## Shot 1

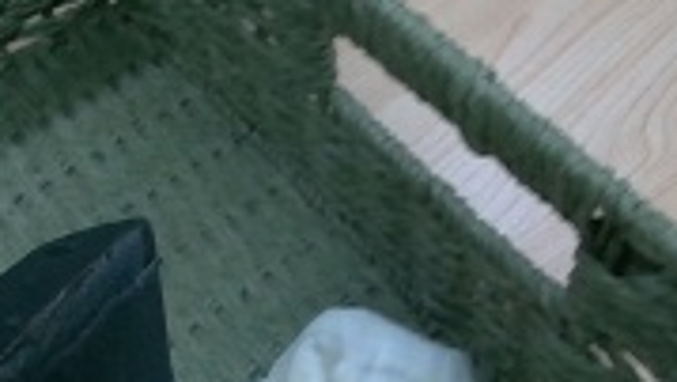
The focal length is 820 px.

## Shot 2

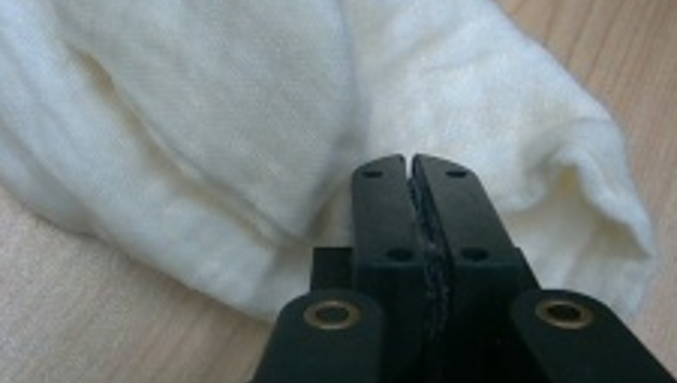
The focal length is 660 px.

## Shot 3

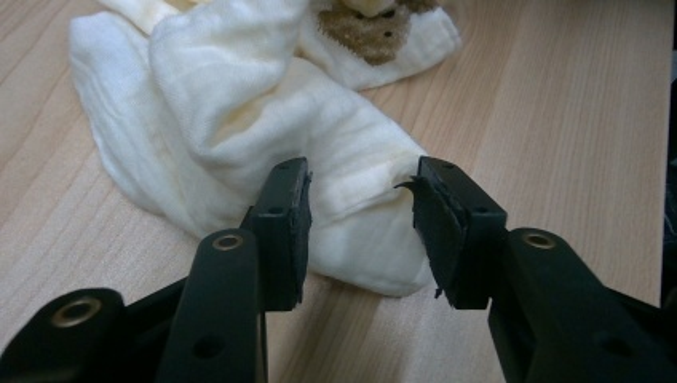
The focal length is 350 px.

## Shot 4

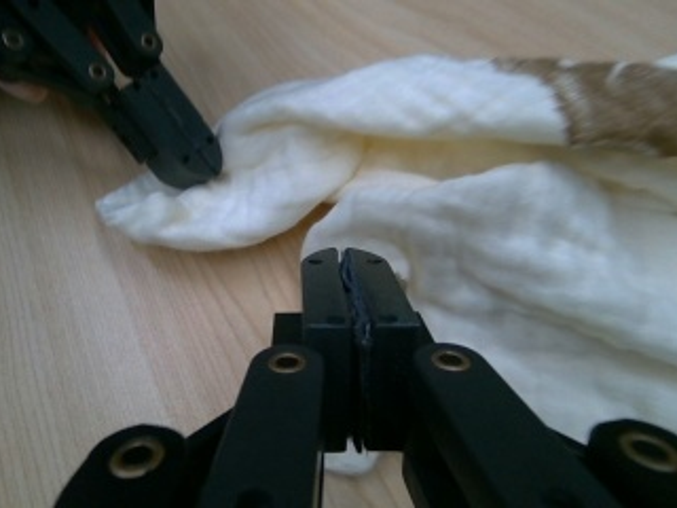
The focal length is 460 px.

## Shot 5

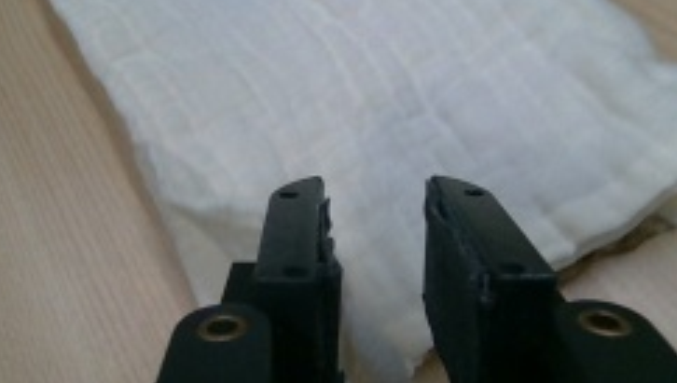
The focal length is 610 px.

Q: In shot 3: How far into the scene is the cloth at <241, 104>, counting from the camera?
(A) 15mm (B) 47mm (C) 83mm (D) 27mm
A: (C)
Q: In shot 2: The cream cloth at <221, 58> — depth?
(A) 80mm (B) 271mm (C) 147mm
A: (A)
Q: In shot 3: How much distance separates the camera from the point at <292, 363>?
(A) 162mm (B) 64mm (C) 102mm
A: (C)
